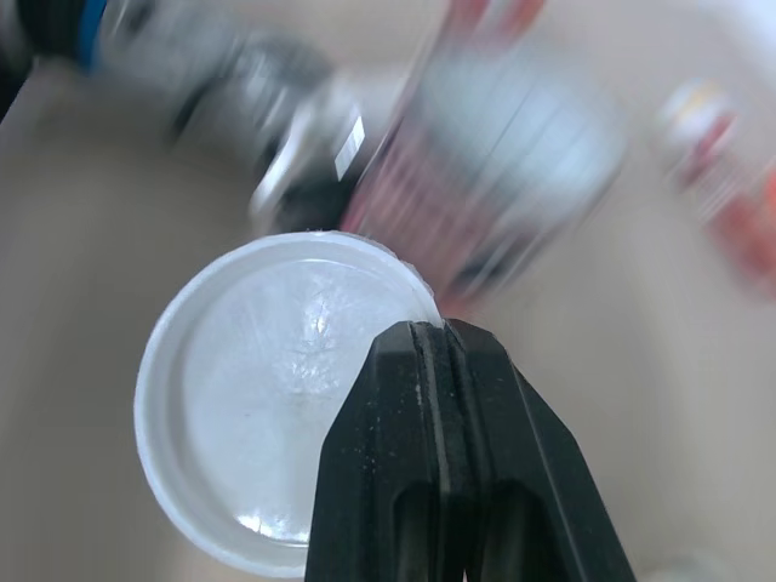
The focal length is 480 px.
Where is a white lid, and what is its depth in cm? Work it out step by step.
Position in the image: (257, 351)
Edge pixels: (184, 533), (346, 235)
Apparent span = sqrt((346 - 184)^2 + (533 - 235)^2) = 339 px
Physical span: about 6.7 cm
Distance from the camera = focal length * physical span / apparent span = 480 * 6.7 / 339 = 9.5 cm
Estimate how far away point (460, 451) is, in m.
0.061
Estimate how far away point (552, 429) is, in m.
0.063
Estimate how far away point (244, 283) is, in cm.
10.5
